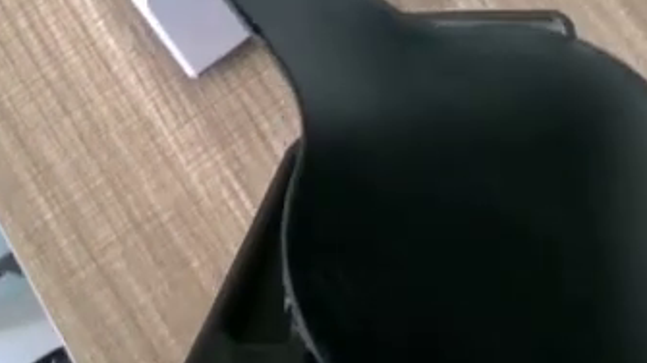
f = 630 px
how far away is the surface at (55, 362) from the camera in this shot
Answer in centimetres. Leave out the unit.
71.6

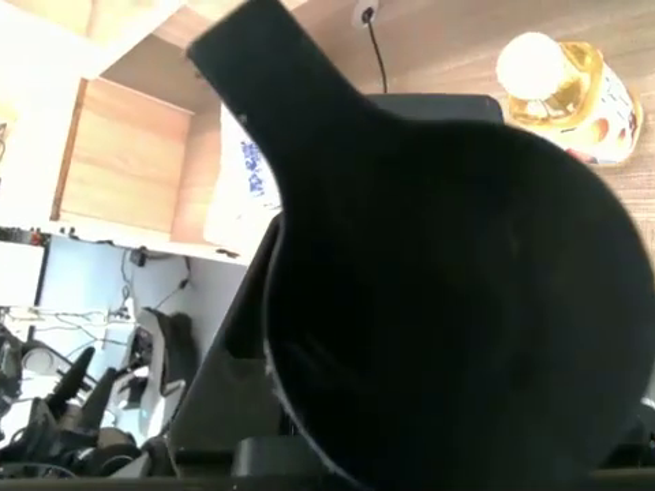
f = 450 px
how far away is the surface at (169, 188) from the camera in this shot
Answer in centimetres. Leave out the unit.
109.9

